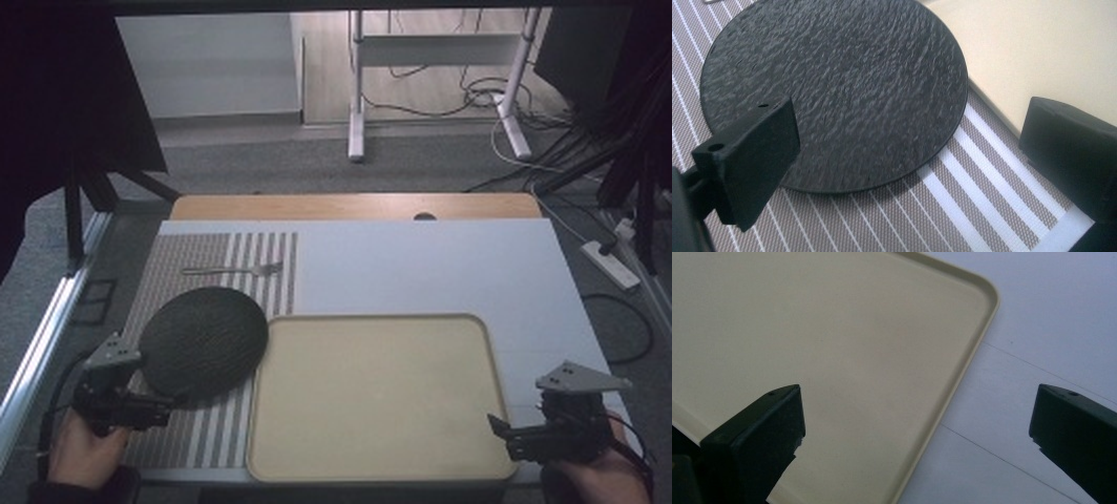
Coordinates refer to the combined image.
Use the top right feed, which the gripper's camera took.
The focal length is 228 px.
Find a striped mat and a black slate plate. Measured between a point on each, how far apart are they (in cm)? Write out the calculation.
Striped mat: pixel (966, 210), depth ≈ 16.9 cm
Black slate plate: pixel (834, 89), depth ≈ 19.1 cm
Offset in the image plane ≈ 14.0 cm
Depth offset = 19.1 - 16.9 = 2.2 cm
Distance = √(offset in the image plane² + depth offset²) = √(14.0² + 2.2²) = 14.2 cm
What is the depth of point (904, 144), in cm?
16.6
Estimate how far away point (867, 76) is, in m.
0.20
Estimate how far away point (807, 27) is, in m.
0.21
